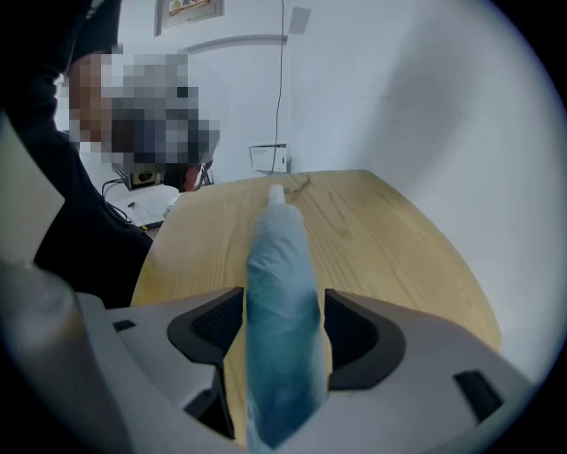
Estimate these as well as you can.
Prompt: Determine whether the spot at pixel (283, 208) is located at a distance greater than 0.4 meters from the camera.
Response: no

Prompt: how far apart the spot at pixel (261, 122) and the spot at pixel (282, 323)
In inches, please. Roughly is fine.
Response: Best guess: 43 inches.

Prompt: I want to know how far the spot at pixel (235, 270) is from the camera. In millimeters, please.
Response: That's 165 millimeters.

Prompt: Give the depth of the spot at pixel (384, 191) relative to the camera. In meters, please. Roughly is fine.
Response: The spot at pixel (384, 191) sits about 0.32 meters away.

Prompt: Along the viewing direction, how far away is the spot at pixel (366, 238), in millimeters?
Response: About 202 millimeters from the camera.

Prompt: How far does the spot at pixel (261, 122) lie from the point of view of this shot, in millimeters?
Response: Depth: 818 millimeters.

